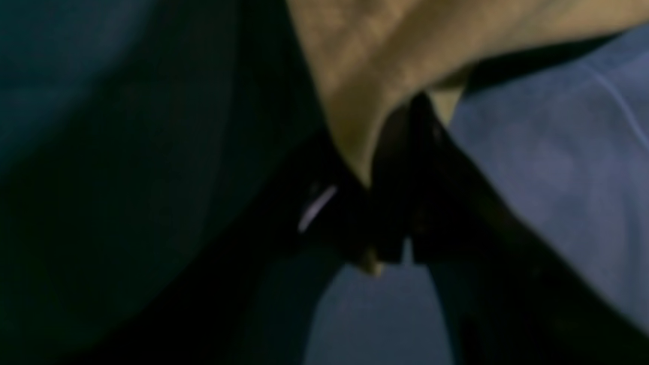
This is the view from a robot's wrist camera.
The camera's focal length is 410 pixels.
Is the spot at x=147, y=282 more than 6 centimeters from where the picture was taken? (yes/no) yes
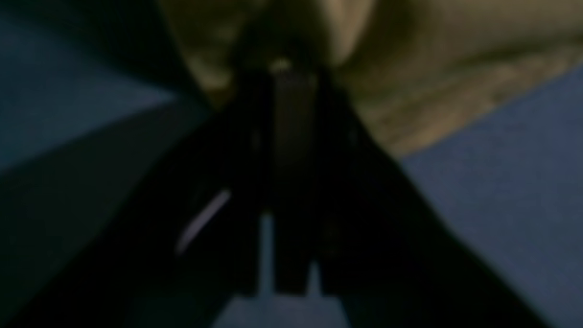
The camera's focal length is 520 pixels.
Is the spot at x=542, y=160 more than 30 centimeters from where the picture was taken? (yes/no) no
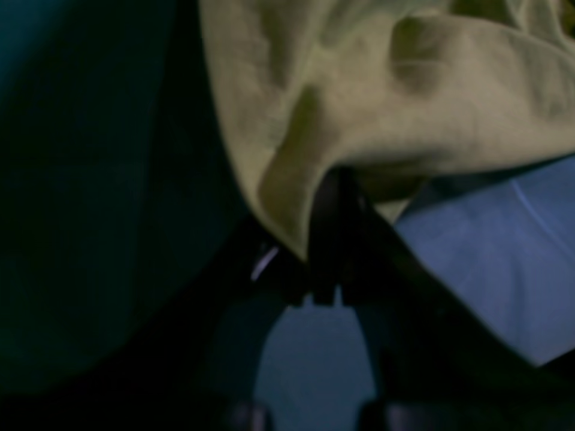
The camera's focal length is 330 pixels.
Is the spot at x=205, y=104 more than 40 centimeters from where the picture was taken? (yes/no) no
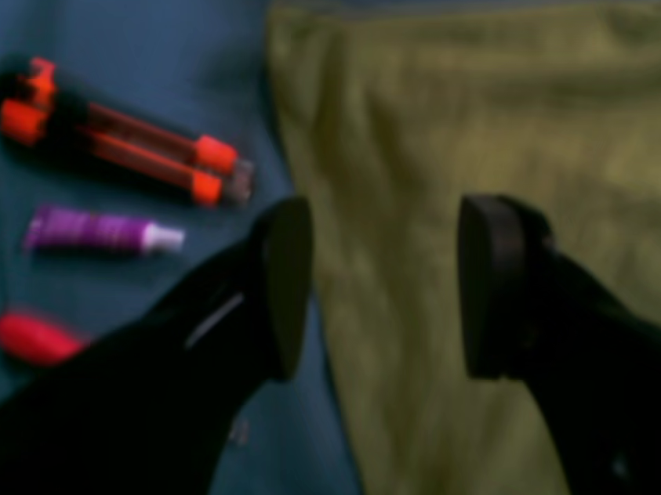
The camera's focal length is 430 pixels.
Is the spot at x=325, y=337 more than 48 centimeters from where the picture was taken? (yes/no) no
